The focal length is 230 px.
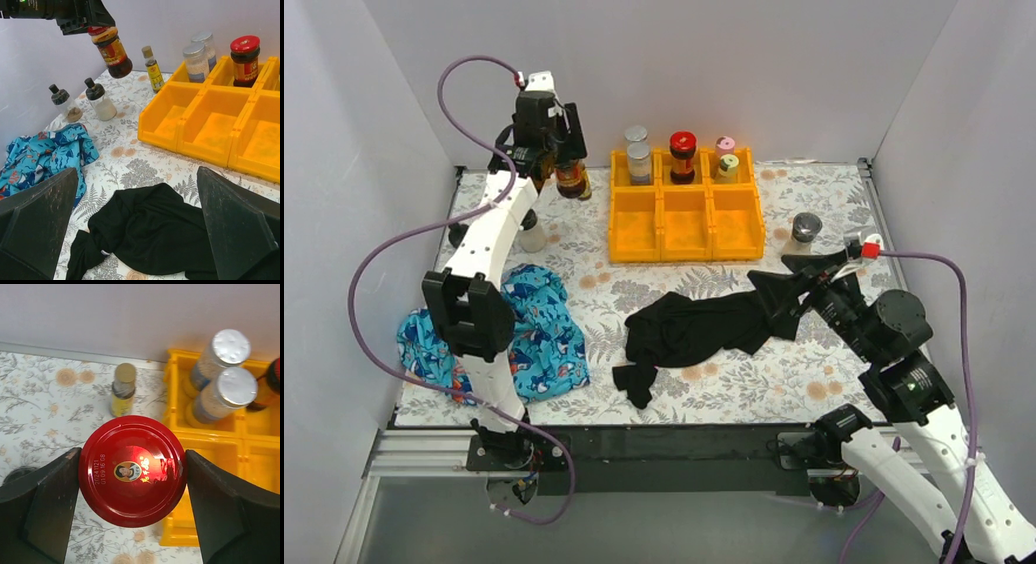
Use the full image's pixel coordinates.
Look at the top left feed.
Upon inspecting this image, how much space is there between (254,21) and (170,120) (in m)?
0.330

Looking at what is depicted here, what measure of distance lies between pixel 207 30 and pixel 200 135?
1.062 feet

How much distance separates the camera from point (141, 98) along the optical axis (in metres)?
0.778

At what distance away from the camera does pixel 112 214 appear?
0.452 metres

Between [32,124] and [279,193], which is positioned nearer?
[279,193]

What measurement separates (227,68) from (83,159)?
480 millimetres

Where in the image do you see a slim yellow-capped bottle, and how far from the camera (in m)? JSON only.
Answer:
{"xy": [153, 69], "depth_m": 0.708}

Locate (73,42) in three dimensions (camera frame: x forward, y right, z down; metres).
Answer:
(0.910, -0.264, -0.386)

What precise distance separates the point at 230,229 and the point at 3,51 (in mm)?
851

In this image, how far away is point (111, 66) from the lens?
1.835 ft

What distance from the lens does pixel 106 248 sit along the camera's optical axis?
434 mm

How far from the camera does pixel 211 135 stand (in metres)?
0.569

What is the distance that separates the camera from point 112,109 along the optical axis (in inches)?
29.51

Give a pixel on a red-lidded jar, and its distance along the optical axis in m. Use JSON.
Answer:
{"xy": [243, 58], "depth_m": 0.552}

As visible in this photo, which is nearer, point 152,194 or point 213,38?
point 152,194

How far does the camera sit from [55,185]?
0.110 meters

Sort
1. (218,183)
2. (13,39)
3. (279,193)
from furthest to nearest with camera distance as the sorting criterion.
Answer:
(13,39), (279,193), (218,183)

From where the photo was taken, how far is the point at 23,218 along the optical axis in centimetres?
8.0

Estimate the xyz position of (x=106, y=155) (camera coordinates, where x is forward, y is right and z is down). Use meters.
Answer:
(0.649, -0.095, 0.044)

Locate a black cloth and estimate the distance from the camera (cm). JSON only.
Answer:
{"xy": [156, 239], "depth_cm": 42.6}
